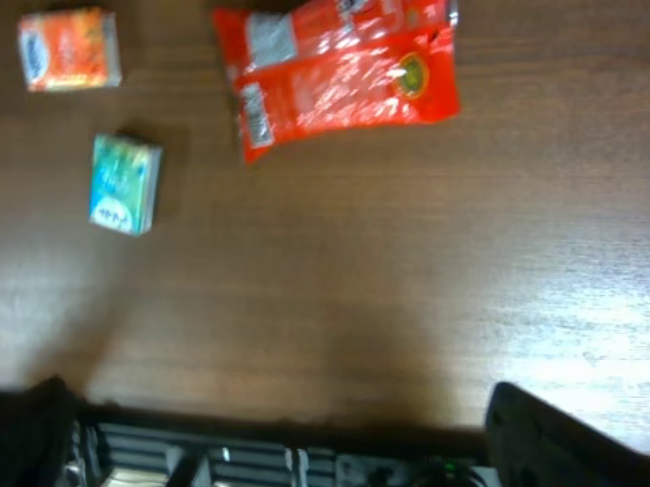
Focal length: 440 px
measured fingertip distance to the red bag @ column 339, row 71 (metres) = 0.257
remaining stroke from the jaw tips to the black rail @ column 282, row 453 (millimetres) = 236
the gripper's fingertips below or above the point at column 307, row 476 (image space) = above
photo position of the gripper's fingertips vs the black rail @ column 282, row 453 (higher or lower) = higher
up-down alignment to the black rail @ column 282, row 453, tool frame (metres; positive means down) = 0.299
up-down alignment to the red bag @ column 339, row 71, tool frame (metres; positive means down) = -0.054
